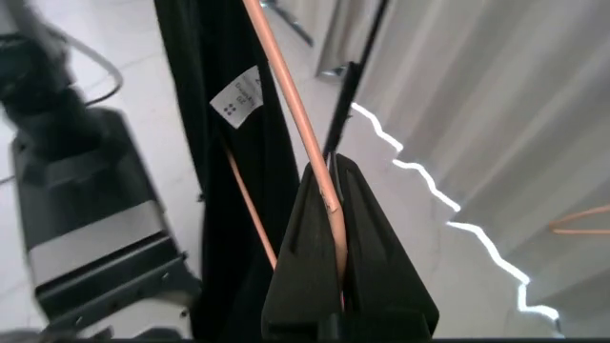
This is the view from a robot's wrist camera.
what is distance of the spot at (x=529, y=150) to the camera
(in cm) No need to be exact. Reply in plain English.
Seen from the camera, the spot at (x=529, y=150) lies at a depth of 108 centimetres.

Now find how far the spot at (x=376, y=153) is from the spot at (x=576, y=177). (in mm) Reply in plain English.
The real-world distance between the spot at (x=576, y=177) and the spot at (x=376, y=153) is approximately 805 millimetres.

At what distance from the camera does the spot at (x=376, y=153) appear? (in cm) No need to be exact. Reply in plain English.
The range from the camera to the spot at (x=376, y=153) is 161 centimetres.

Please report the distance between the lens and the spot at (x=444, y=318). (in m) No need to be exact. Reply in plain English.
Seen from the camera, the spot at (x=444, y=318) lies at a depth of 1.12 metres.

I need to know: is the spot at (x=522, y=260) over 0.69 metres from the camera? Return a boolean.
true

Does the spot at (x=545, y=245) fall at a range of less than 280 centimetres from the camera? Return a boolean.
true

